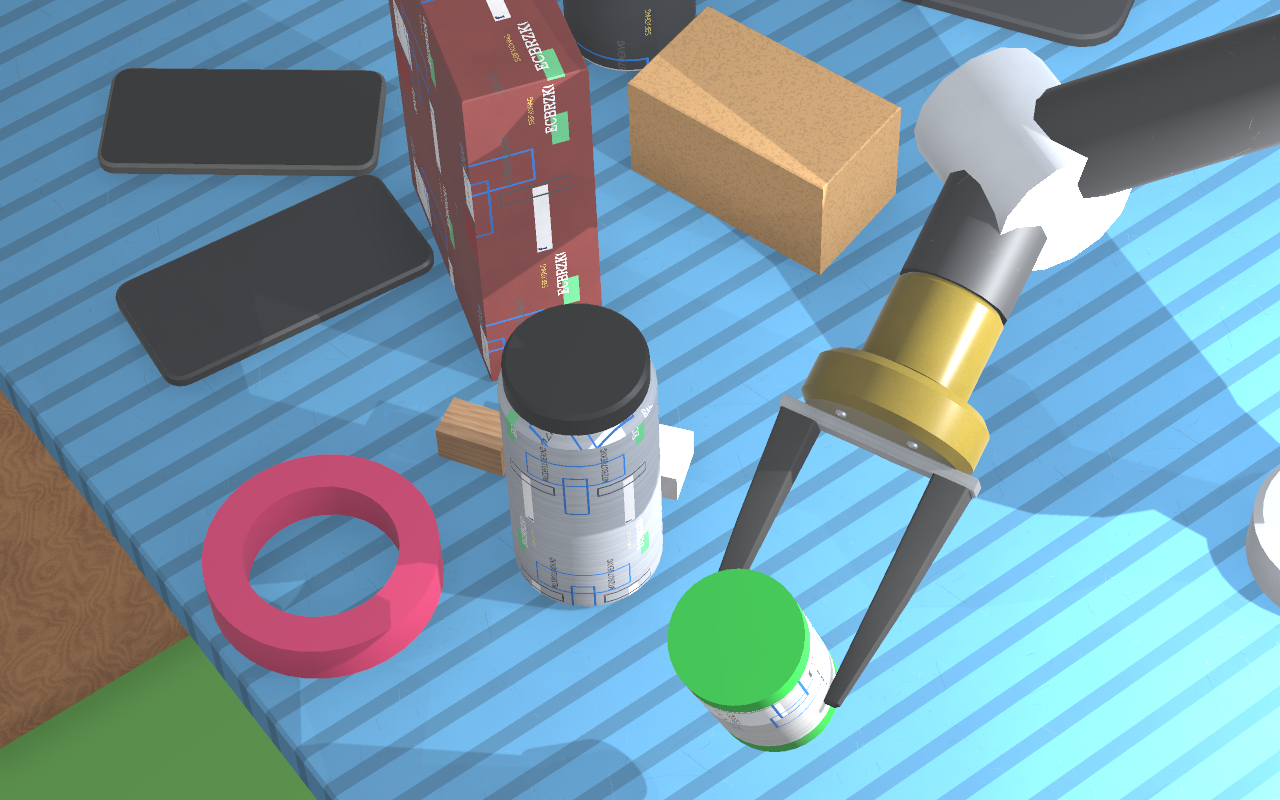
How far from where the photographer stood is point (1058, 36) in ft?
5.402

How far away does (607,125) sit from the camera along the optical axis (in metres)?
1.625

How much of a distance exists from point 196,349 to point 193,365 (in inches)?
0.41

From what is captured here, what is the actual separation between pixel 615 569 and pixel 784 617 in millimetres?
232

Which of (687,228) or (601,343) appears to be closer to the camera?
(601,343)

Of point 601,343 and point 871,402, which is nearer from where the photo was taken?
point 871,402

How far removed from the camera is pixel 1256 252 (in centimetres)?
155.8

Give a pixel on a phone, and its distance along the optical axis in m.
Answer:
(273, 279), 1.554 m

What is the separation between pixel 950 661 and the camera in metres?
1.411

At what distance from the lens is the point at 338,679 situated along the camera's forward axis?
1414 millimetres

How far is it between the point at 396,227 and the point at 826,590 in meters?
0.317

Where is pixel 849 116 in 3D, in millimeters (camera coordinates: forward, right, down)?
(1530, 108, -146)

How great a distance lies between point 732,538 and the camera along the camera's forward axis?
50.21 inches

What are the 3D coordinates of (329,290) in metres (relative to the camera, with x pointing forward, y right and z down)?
(1.548, -0.162, -0.057)

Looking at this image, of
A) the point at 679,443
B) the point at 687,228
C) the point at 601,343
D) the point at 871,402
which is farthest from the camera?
the point at 687,228

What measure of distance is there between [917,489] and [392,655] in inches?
10.75

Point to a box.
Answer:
[764,138]

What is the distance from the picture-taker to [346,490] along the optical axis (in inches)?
57.21

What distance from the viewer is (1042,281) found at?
155.0 centimetres
